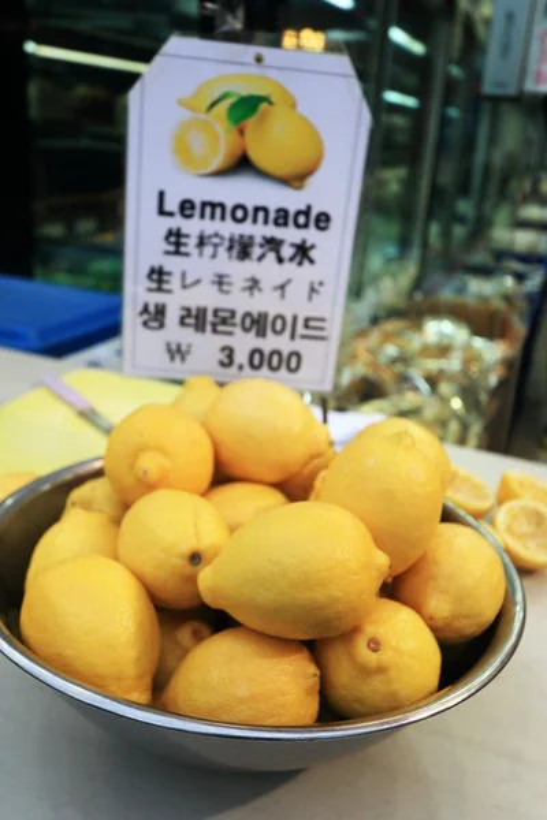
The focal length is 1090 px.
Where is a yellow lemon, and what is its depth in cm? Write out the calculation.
Position in the image: (297, 573)
Endpoints: (198, 585), (389, 562)
Apparent size = √((389 − 198)² + (585 − 562)²) = 192 px
Actual size ≈ 8.6 cm
Depth = focal length × actual size / apparent size = 1090 × 8.6 / 192 = 48.8 cm
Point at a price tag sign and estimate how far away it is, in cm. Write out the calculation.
Position in the image: (241, 212)
Endpoints: (227, 379), (255, 48)
Apparent size = √((255 − 227)² + (379 − 48)²) = 332 px
Actual size ≈ 23.3 cm
Depth = focal length × actual size / apparent size = 1090 × 23.3 / 332 = 76.5 cm
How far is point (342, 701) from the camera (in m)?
0.504
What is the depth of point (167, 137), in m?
0.745
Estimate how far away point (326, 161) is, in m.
0.752
